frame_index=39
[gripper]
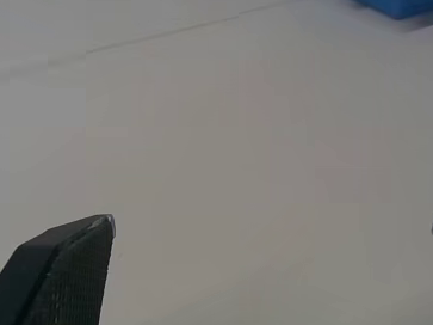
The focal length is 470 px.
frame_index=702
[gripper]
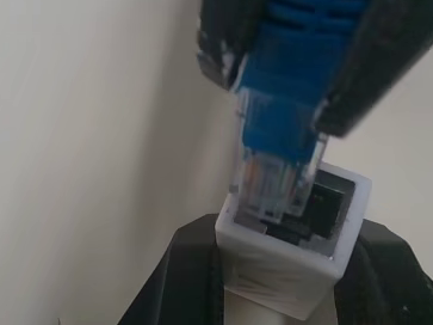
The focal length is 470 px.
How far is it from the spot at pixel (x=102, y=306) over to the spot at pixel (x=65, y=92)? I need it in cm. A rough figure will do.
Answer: 6 cm.
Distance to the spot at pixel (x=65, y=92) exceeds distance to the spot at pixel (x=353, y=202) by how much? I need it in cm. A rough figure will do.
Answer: 5 cm.
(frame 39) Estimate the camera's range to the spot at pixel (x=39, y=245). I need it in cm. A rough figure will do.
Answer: 8 cm.
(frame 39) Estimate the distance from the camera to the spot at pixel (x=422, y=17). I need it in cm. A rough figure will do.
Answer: 35 cm.
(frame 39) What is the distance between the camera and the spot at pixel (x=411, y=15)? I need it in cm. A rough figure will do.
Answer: 34 cm.
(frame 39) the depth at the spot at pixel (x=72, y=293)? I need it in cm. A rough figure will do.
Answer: 8 cm.
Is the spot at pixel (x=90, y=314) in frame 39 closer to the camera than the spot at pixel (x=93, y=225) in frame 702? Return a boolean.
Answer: True
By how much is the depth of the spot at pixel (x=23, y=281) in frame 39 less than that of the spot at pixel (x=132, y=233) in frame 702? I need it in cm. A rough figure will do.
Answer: 4 cm.
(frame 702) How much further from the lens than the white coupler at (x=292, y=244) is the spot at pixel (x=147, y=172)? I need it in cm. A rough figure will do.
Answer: 4 cm.
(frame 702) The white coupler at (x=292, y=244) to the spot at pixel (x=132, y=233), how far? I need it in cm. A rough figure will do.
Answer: 5 cm.
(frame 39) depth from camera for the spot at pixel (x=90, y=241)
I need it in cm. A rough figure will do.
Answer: 9 cm.
